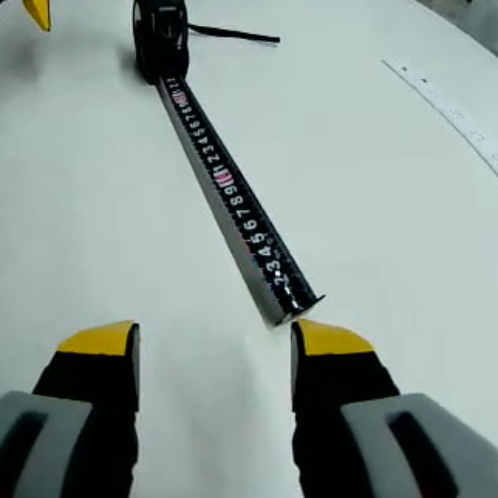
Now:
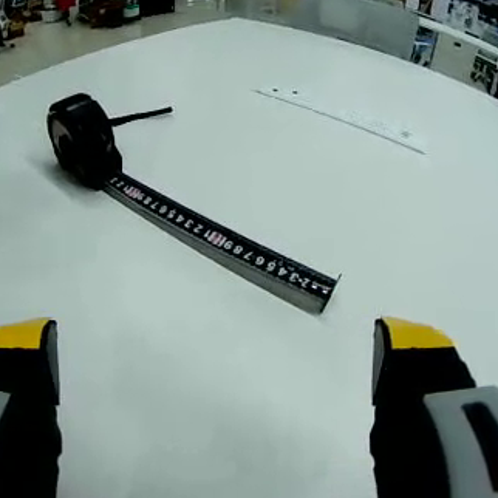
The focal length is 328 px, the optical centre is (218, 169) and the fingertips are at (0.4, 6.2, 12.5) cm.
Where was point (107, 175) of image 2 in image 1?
[166, 73]
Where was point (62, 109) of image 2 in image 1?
out of view
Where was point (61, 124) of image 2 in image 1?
[138, 8]
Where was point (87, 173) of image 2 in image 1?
[146, 63]
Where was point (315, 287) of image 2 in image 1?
[288, 293]
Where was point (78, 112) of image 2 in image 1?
out of view
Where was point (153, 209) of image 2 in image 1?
[186, 120]
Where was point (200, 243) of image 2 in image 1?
[204, 174]
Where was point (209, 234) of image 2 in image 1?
[220, 169]
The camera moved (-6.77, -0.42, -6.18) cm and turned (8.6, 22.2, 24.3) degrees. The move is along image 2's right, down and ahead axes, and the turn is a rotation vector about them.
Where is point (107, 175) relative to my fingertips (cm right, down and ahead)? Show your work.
In image 1: (166, 73)
Lens distortion: small
Corrected for the turn = (166, 73) rotated by (-8.6, -22.2, -24.3) degrees = (-5, 175)
Shift in x = -5 - 107 = -112 px
Pixels from centre = -5 - 218 = -223 px
Depth = (focal length * move right - pixels from centre * move ahead) / shift = (328 * (-6.77) - (-223) * (-6.18)) / (-112) = (-2220.56 - 1378.14) / (-112) = -3598.7 / (-112) = 32.1 cm
Right of the camera ≈ -11.3 cm
Down from the camera ≈ 0.6 cm
Offset = (right, down, depth) - fingertips = (-11.3, 0.6, 32.1) - (0.4, 6.2, 12.5) = (-11.7, -5.6, 19.6) cm
Is that point where the fingertips would close? no
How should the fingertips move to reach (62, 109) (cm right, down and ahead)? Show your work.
In image 1: out of view, so can't triangulate
Depth by eye ≈ 29.6 cm
Right of the camera ≈ -15.5 cm
Down from the camera ≈ -6.0 cm
Offset = (right, down, depth) - fingertips = (-15.5, -6.0, 29.6) - (0.4, 6.2, 12.5) = (-15.9, -12.2, 17.1) cm
Is that point where the fingertips would close? no
